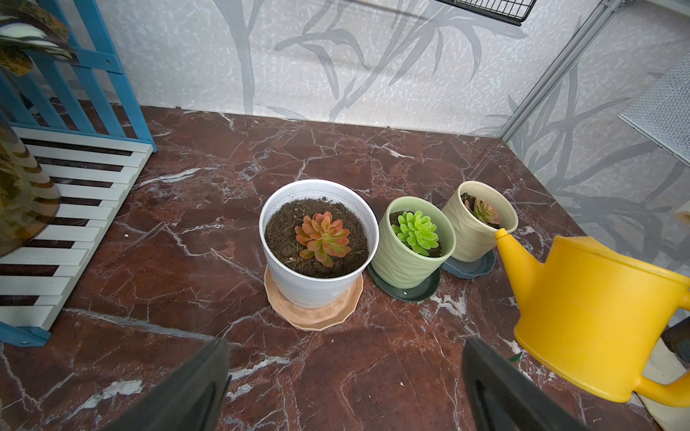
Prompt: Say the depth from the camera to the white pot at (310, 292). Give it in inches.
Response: Roughly 9.6 in from the viewpoint.

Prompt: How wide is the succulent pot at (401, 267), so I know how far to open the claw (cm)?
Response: Approximately 12.8 cm.

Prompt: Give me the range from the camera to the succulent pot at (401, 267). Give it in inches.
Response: Looks like 12.8 in.

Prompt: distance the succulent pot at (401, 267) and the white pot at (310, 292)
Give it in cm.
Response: It comes to 13.8 cm.

